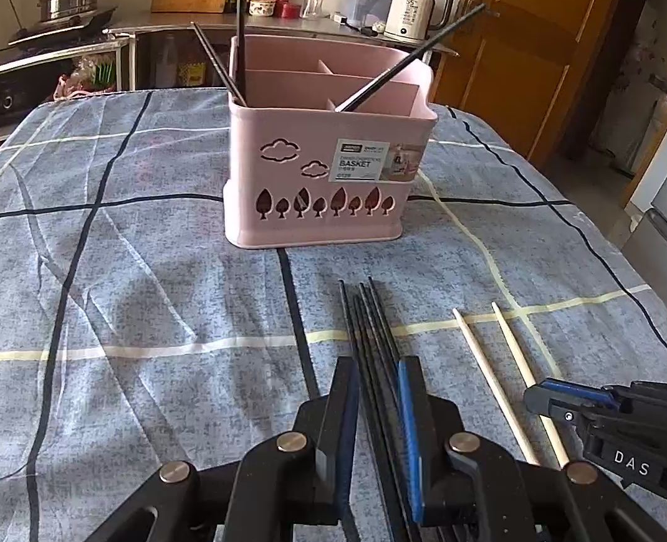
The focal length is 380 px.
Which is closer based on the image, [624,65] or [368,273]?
[368,273]

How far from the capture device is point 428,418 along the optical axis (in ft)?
0.285

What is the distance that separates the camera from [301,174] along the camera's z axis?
263 millimetres

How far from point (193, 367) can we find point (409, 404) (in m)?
0.153

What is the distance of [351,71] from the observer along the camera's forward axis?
0.299 metres

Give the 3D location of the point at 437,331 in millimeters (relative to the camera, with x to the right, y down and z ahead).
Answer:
(70, 41, 254)

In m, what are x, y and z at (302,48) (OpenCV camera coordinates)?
(-0.030, -0.183, 0.278)

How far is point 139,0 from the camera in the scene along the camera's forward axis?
1132mm

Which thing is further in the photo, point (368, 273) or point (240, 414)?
point (368, 273)

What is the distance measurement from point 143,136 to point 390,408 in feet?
1.300

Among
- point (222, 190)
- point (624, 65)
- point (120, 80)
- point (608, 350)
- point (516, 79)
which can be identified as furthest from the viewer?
point (624, 65)

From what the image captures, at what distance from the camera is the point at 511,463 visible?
67 millimetres

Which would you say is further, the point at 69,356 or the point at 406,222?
the point at 406,222

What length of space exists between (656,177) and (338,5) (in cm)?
243.8

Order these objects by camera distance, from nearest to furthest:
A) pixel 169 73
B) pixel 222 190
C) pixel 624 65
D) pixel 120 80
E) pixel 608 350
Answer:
pixel 608 350, pixel 222 190, pixel 120 80, pixel 169 73, pixel 624 65

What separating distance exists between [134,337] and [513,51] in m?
1.694

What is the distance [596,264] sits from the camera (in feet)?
1.126

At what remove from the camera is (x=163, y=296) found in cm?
23.8

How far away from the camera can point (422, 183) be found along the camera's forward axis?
1.305ft

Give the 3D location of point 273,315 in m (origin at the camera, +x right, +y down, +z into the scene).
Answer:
(-0.039, 0.028, 0.244)

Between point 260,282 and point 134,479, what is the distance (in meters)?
0.154

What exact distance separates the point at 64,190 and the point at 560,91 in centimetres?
194.3

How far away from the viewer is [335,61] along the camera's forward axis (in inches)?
11.48
